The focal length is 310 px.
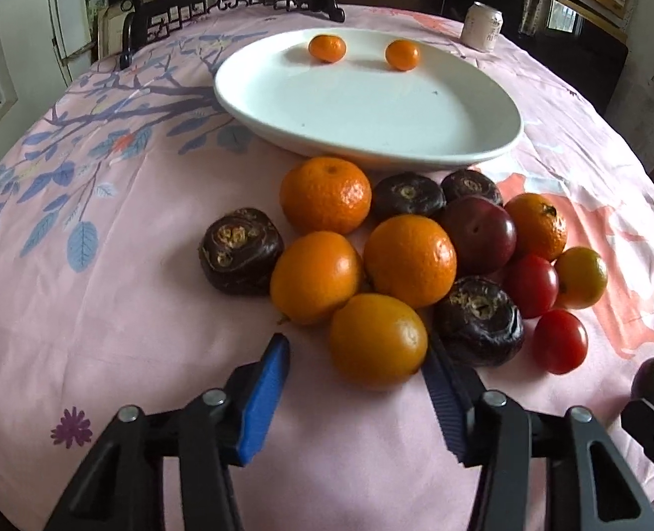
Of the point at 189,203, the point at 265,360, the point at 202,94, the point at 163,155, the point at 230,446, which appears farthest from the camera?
the point at 202,94

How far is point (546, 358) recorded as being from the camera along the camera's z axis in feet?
0.366

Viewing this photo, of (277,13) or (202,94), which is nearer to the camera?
(202,94)

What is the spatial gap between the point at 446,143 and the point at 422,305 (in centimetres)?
14.4

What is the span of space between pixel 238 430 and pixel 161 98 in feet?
1.033

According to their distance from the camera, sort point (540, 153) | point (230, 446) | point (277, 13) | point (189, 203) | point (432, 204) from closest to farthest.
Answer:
point (230, 446) < point (432, 204) < point (189, 203) < point (540, 153) < point (277, 13)

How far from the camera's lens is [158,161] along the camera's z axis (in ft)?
0.617

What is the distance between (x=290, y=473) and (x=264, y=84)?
0.274m

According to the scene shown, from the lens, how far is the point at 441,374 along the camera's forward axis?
9.0cm

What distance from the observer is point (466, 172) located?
16.8 cm

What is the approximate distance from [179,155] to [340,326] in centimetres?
17.2

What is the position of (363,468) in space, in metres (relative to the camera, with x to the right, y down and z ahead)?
(0.012, 0.078, 0.098)

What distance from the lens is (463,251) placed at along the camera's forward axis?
0.128m

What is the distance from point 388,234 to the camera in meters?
0.120

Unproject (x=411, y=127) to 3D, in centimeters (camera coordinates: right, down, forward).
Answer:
(6.3, -10.5, 21.0)

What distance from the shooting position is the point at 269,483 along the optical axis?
9.3cm

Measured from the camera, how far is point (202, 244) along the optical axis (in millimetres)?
132

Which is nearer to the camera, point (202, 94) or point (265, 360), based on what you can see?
point (265, 360)

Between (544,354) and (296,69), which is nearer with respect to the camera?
(544,354)

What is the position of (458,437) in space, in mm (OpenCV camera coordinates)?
(35, 47, 68)

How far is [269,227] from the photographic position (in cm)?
14.1

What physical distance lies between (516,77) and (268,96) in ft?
1.172

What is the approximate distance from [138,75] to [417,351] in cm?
45.5
